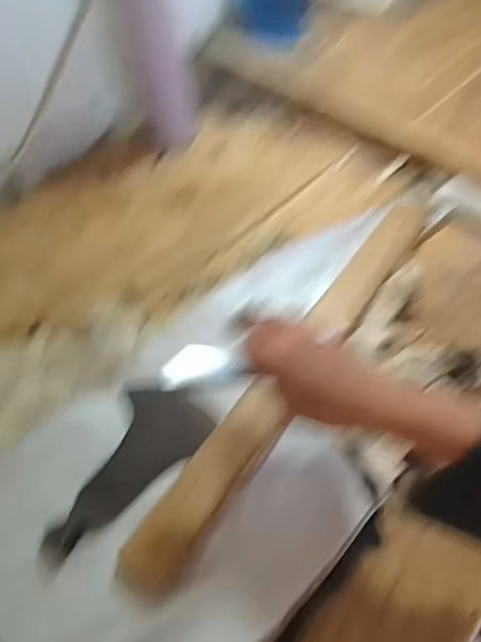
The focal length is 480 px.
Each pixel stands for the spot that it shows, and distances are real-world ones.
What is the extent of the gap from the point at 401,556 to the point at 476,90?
2.006 ft

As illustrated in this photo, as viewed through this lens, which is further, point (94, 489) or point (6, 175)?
point (6, 175)

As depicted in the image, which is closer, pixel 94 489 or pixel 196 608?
pixel 196 608

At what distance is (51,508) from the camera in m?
0.394

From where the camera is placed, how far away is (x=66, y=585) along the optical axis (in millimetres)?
361

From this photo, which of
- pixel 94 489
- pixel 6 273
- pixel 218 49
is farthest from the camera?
pixel 218 49

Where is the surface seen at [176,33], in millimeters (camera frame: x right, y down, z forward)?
(-74, -346, 656)

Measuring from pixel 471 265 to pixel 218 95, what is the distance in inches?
16.74

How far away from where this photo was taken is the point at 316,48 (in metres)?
0.746

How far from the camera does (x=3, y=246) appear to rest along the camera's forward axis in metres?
0.618

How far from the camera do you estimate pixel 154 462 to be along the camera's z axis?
416 mm

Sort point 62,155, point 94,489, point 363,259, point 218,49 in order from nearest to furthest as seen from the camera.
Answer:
point 94,489 < point 363,259 < point 62,155 < point 218,49

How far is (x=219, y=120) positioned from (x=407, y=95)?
0.834 feet

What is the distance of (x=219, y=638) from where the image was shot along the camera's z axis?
0.324m

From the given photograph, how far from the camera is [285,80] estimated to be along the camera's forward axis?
72.2 cm

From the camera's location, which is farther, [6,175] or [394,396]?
[6,175]

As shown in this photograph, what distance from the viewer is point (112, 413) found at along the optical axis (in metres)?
0.451

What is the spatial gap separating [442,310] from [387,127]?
10.80 inches

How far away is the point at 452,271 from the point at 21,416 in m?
0.469

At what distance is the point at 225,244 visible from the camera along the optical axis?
23.53 inches

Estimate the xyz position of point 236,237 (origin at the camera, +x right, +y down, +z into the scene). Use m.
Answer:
(-0.003, -0.096, 0.605)

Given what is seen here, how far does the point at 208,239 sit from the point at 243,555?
375 millimetres

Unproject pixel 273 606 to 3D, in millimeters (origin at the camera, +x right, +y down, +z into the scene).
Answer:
(25, 219, 341)
